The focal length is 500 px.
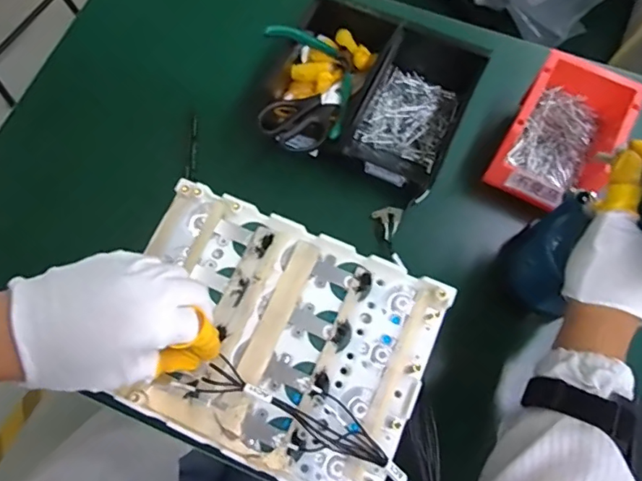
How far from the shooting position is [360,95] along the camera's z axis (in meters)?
0.554

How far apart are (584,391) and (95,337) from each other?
32.9 cm

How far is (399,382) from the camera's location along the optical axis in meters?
0.376

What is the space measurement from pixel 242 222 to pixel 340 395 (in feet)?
0.510

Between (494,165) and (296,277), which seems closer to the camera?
(296,277)

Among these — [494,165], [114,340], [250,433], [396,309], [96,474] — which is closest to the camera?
[114,340]

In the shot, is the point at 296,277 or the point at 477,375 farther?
the point at 477,375

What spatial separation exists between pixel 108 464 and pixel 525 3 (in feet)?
5.009

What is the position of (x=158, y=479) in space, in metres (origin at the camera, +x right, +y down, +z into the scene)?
(-0.171, 0.249, 0.510)

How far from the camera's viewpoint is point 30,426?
4.101ft

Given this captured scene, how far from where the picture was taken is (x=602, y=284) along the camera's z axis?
38.9cm

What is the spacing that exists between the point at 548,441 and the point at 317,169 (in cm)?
36.4

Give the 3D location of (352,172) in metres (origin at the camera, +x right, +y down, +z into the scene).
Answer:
(0.033, -0.078, 0.584)

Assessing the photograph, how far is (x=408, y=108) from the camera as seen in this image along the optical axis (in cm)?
63.1

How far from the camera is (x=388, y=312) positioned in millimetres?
395

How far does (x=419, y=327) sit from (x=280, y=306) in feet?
0.353

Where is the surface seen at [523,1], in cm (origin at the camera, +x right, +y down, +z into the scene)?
(55.7, -66.9, 146.7)

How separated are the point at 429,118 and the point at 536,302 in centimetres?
24.7

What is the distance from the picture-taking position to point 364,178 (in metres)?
0.579

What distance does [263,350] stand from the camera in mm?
375

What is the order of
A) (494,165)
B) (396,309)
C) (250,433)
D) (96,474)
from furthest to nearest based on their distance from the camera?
(494,165), (96,474), (396,309), (250,433)

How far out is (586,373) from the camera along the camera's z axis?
1.205 feet

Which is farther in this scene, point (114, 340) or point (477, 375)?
point (477, 375)
